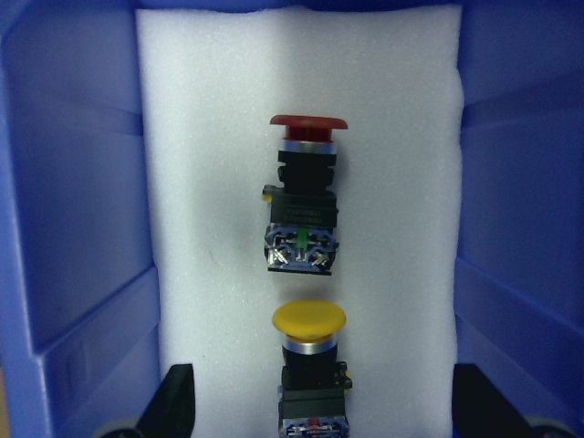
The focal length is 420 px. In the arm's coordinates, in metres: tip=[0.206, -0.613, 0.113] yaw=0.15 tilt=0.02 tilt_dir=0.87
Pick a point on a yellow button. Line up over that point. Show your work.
Yellow button: at (307, 319)
Going straight down, the gripper lands at: (318, 323)
Offset right in the picture ≈ -0.005 m
Offset up in the picture ≈ 0.001 m
Picture right, in the arm's axes = (cos(yaw), sin(yaw)) = (cos(0.15), sin(0.15)) = (0.989, 0.149)
Picture up, in the arm's axes = (-sin(yaw), cos(yaw)) = (-0.149, 0.989)
Move = offset right · picture right + offset up · picture up = -0.005 · (0.989, 0.149) + 0.001 · (-0.149, 0.989) = (-0.005, 0.000) m
New position = tip + move = (0.206, -0.613) + (-0.005, 0.000) = (0.201, -0.613) m
Distance to move = √((-0.005)² + 0.000²) = 0.005 m
Lined up before the move (within 0.02 m)? 0.005 < 0.02, so yes
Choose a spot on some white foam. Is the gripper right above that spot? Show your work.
White foam: at (222, 72)
Going straight down, the gripper lands at: (318, 323)
Offset right in the picture ≈ -0.046 m
Offset up in the picture ≈ 0.130 m
Picture right, in the arm's axes = (cos(yaw), sin(yaw)) = (cos(0.15), sin(0.15)) = (0.989, 0.149)
Picture up, in the arm's axes = (-sin(yaw), cos(yaw)) = (-0.149, 0.989)
Move = offset right · picture right + offset up · picture up = -0.046 · (0.989, 0.149) + 0.130 · (-0.149, 0.989) = (-0.065, 0.122) m
New position = tip + move = (0.206, -0.613) + (-0.065, 0.122) = (0.141, -0.491) m
Distance to move = √((-0.065)² + 0.122²) = 0.138 m
Lined up (within 0.02 m)? 0.138 ≥ 0.02, so no
